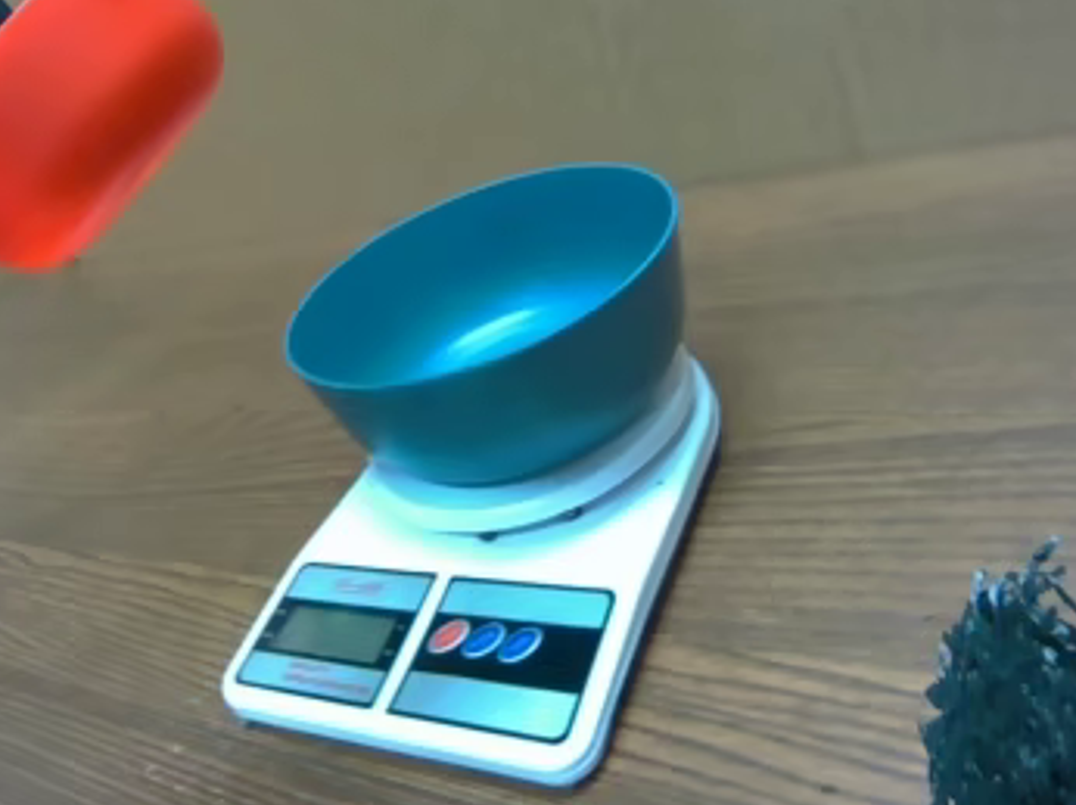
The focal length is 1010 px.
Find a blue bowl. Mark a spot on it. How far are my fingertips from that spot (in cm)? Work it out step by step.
Where the fingertips would meet: pixel (462, 640), depth ≈ 9.5 cm
Blue bowl: pixel (539, 278), depth ≈ 48.0 cm
Ahead = object depth − fingertip depth = 48.0 − 9.5 = 38.5 cm
Right of the fingertips ≈ 3.6 cm
Down from the fingertips ≈ -3.1 cm
Total distance = √(ahead² + right² + down²) = √(38.5² + 3.6² + (-3.1)²) = 38.8 cm
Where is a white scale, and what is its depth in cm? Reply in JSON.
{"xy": [443, 644], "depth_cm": 34.5}
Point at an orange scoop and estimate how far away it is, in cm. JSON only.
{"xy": [76, 101], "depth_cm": 16.3}
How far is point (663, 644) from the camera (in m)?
0.335
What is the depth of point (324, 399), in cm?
37.1
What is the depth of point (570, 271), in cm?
47.2
